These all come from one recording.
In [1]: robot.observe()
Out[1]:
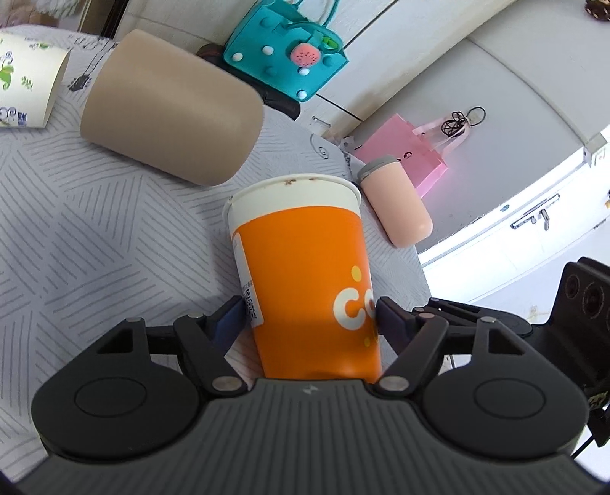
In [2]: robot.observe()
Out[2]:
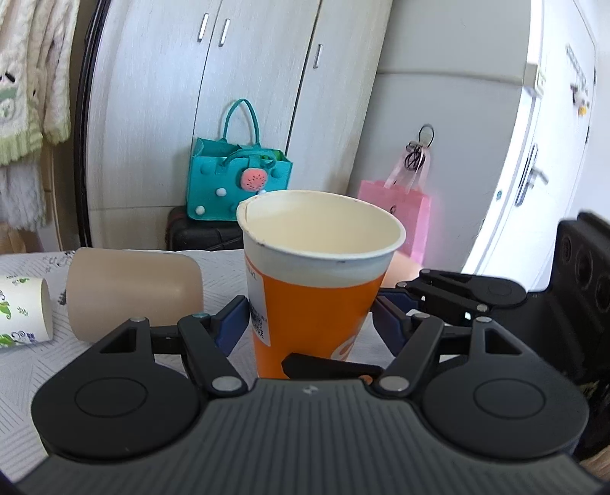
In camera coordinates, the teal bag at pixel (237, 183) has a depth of seventy-five centimetres.
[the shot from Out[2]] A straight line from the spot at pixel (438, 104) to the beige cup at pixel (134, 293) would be one hundred one centimetres long.
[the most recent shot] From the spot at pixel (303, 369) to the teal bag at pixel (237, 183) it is sixty-eight centimetres.
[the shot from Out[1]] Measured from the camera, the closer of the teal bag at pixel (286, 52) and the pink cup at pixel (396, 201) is the pink cup.
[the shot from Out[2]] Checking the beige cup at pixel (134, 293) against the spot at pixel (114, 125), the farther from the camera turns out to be the spot at pixel (114, 125).
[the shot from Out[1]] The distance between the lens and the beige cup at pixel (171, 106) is thirteen centimetres.
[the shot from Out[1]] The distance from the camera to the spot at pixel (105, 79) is ten centimetres.
